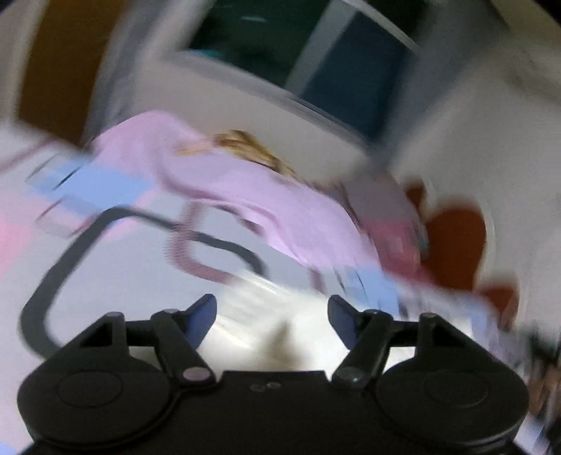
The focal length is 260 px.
Operator: How far is the red headboard located at [455, 245] from me, looking through this camera? I need it in centimeters. Answer in a sentence.
Robot: The camera sees the red headboard located at [455, 245] at a depth of 132 cm.
Operator: How far is the patterned bedsheet located at [133, 273] from me, looking through this camera? I need it in centimeters. Answer in a sentence.
Robot: The camera sees the patterned bedsheet located at [133, 273] at a depth of 26 cm.
Operator: How far is pixel [290, 112] from me, looking through this camera? I need it in centimeters. Answer in a sentence.
Robot: The camera sees pixel [290, 112] at a depth of 160 cm.
Operator: How far is pixel [54, 165] from me, looking through this camera? I need it in centimeters. Answer in a sentence.
Robot: The camera sees pixel [54, 165] at a depth of 30 cm.
